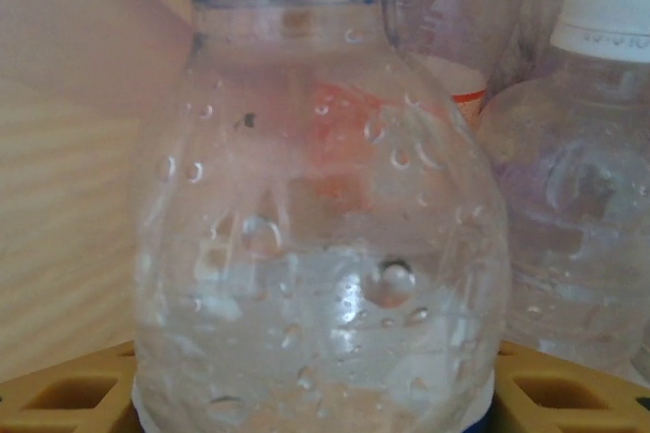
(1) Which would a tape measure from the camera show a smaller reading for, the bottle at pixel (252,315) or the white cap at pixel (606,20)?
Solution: The bottle.
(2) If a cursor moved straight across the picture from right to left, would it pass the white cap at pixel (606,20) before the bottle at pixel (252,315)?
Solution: Yes.
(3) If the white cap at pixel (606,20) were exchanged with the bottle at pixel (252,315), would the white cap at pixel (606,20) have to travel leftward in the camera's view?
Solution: Yes.
